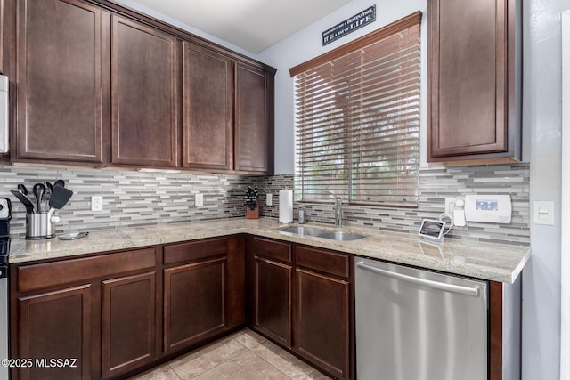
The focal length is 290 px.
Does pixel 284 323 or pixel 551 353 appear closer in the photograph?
pixel 551 353

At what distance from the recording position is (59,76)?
176cm

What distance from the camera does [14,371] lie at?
1.42 metres

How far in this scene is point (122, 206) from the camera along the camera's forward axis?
2.30m

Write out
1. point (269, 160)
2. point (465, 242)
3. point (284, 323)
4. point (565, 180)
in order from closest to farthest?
point (565, 180) < point (465, 242) < point (284, 323) < point (269, 160)

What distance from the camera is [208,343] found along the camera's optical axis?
2229 mm

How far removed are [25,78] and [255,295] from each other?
207cm

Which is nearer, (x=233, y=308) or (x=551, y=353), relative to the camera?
(x=551, y=353)

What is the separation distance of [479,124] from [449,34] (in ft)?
1.74

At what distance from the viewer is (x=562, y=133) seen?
1.43 metres

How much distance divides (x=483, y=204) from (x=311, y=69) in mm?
1832

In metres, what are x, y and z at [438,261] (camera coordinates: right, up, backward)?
(0.70, -0.32, -1.29)

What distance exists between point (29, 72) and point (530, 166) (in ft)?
9.35

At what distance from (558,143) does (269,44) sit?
8.49ft

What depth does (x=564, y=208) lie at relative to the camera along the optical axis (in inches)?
56.1

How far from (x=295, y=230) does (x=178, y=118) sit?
133 centimetres

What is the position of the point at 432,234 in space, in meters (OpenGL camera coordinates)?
(0.92, -0.28, -1.78)

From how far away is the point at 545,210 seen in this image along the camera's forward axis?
1.48 meters

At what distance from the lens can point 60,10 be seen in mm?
1761

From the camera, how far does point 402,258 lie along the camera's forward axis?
141 cm

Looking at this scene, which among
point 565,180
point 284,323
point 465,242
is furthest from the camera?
point 284,323

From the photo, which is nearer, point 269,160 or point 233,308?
point 233,308

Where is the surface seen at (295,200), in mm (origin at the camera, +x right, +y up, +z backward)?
(102, -106, -2848)
